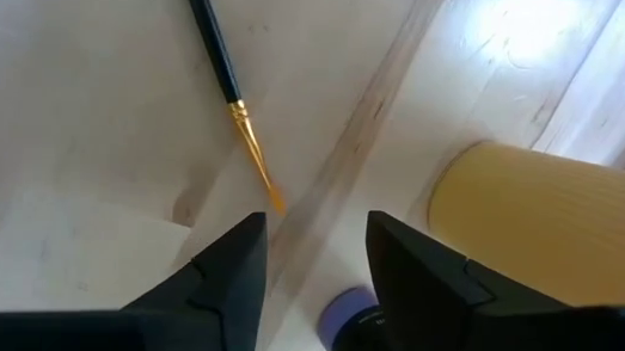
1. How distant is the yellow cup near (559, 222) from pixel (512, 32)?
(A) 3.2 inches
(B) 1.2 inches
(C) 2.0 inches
A
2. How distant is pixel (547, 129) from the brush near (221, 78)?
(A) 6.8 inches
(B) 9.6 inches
A
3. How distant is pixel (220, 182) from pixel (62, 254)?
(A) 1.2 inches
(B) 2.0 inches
B
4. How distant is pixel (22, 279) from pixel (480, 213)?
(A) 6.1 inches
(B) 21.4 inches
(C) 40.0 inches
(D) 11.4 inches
A
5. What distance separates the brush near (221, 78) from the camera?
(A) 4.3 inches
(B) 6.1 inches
A
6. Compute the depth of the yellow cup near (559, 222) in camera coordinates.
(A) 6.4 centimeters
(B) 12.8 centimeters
B
